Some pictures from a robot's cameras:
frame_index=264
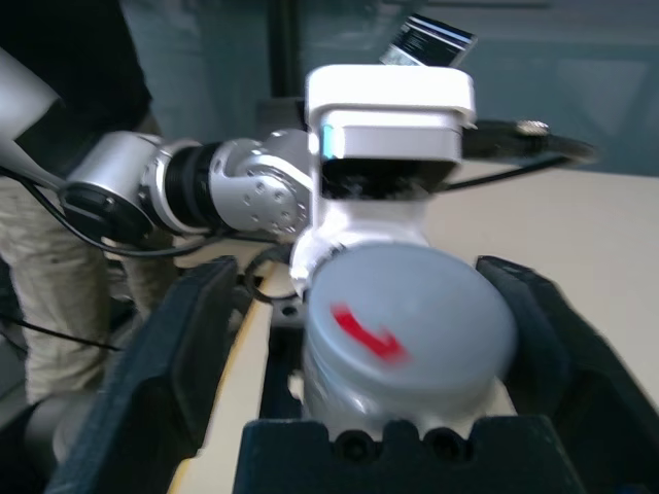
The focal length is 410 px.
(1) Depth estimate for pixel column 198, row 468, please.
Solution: 0.240 meters
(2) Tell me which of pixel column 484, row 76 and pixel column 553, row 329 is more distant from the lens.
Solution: Pixel column 484, row 76
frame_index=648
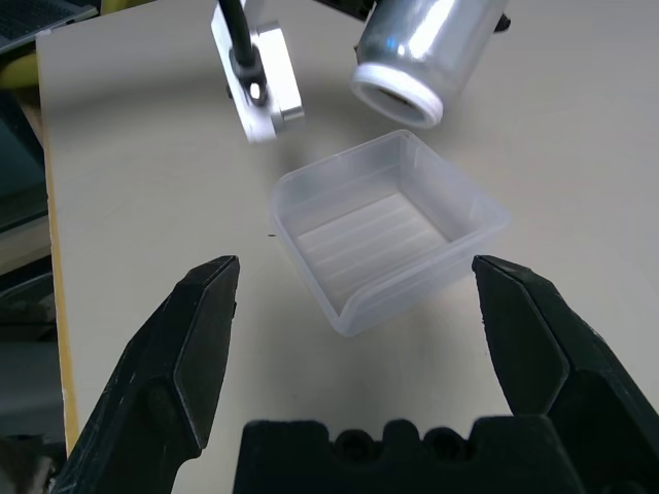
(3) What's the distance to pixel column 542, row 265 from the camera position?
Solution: 0.224 meters
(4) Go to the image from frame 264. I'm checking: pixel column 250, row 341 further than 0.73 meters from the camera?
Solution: No
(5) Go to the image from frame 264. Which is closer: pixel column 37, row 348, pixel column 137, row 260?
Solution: Pixel column 37, row 348
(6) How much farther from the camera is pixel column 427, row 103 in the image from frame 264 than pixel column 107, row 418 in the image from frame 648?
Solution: 0.077 meters
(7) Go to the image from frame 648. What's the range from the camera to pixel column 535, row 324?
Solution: 0.087 meters
